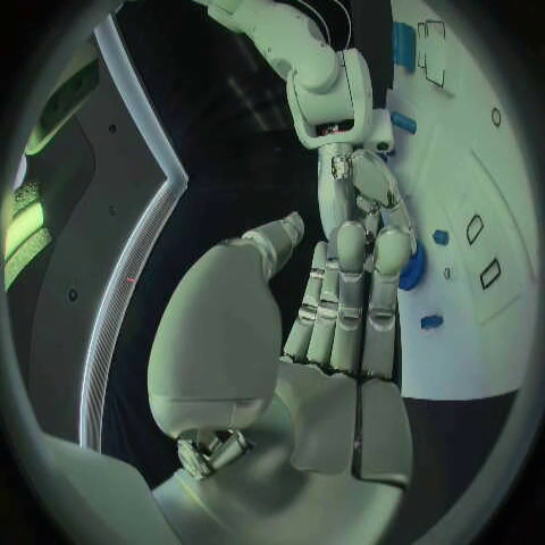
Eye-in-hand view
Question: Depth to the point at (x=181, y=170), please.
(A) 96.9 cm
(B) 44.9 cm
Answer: A

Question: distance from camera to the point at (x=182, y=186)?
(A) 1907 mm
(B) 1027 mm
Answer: B

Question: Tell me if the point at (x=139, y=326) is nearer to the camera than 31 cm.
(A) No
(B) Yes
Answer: A

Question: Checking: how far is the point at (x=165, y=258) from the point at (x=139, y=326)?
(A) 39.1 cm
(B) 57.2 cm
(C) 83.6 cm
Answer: A

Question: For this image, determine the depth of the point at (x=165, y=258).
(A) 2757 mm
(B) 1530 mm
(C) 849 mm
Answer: C

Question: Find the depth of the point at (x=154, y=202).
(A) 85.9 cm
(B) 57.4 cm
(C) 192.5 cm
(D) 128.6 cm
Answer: A

